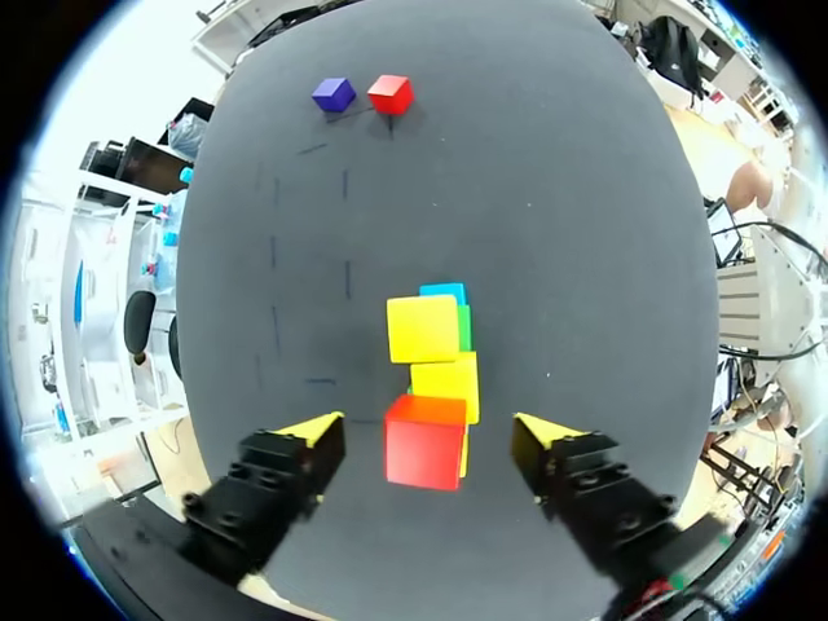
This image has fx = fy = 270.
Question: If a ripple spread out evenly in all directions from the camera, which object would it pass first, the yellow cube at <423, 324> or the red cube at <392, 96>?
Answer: the yellow cube

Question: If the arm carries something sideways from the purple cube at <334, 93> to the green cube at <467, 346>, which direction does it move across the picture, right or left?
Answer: right

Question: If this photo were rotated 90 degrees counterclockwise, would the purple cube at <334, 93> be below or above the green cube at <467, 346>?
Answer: below

